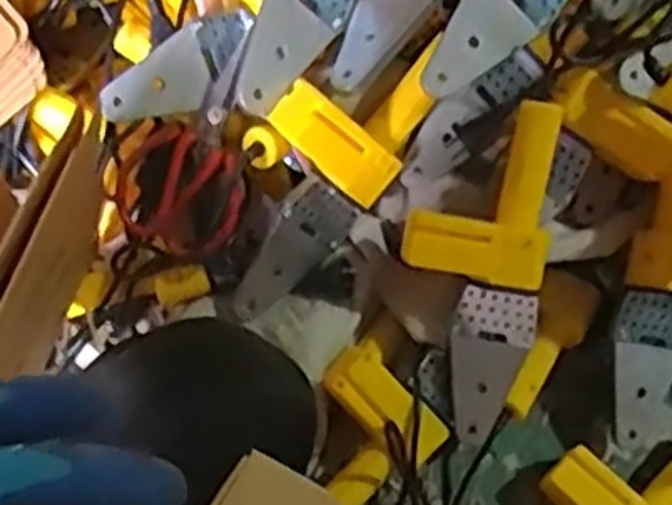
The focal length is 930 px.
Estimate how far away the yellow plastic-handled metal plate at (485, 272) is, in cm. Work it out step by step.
Edge pixels: (524, 103), (476, 445)
Real size ~ 28.7 cm
Size in the image = sqrt((524 - 476)**2 + (445 - 103)**2) = 345 px
Distance from the camera = focal length * real size / size in the image = 930 * 28.7 / 345 = 77.4 cm
